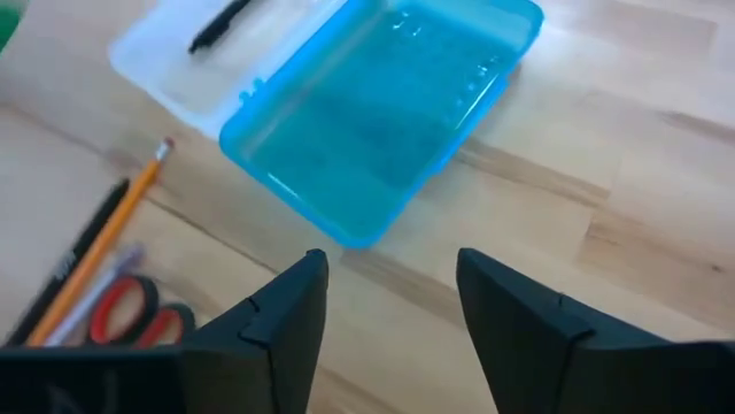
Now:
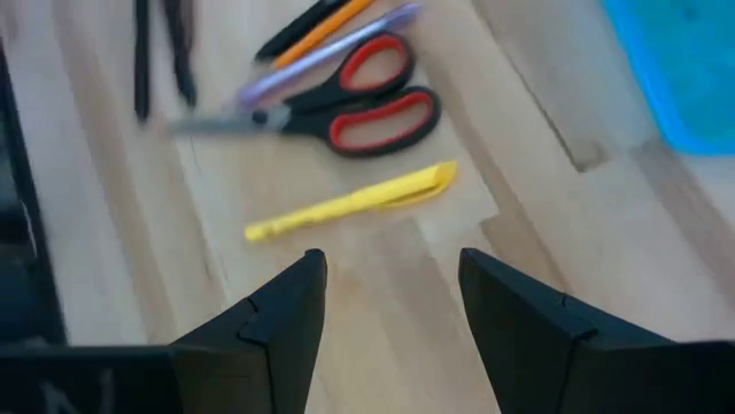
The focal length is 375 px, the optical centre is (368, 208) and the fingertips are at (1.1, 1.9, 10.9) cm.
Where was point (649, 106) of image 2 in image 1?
[325, 230]
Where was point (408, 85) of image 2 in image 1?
[159, 311]
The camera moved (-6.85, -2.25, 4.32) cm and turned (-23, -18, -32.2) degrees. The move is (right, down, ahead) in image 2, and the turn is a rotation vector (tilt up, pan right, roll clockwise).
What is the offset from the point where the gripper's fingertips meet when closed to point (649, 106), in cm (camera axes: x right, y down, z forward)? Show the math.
Same point in image 1: (325, 230)
Lens distortion: small
With the camera's turn undone = (325, 230) rotated by (23, 18, 32.2) degrees = (479, 86)
Disparity in x = 479 − 649 = -170 px
Pixels from centre = 479 − 368 = 111 px
Depth = (focal length × move right − pixels from centre × move ahead) / disparity = (375 × (-6.85) − 111 × 4.32) / (-170) = (-2568.75 − 479.52) / (-170) = -3048.27 / (-170) = 17.9 cm
Right of the camera ≈ 13.6 cm
Down from the camera ≈ -4.9 cm
From the fingertips = (right, down, depth) − fingertips = (13.6, -4.9, 17.9) − (1.1, 1.9, 10.9) = (12.5, -6.8, 7.0) cm
Would the fingertips close on that exact spot? no
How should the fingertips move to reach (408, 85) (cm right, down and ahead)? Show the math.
Same point in image 1: (159, 311)
Lens distortion: small
With the camera's turn undone = (159, 311) rotated by (23, 18, 32.2) degrees = (307, 76)
Disparity in x = 307 − 408 = -101 px
Pixels from centre = 307 − 368 = -61 px
Depth = (focal length × move right − pixels from centre × move ahead) / disparity = (375 × (-6.85) − (-61) × 4.32) / (-101) = (-2568.75 − (-263.52)) / (-101) = -2305.23 / (-101) = 22.8 cm
Right of the camera = (x − centre x) × depth / focal length = (408 − 368) × 22.8 / 375 = 2.4 cm
Down from the camera = (y − centre y) × depth / focal length = (85 − 208) × 22.8 / 375 = -7.5 cm
From the fingertips = (right, down, depth) − fingertips = (2.4, -7.5, 22.8) − (1.1, 1.9, 10.9) = (1.3, -9.4, 11.9) cm
Would the fingertips close on that exact spot? no
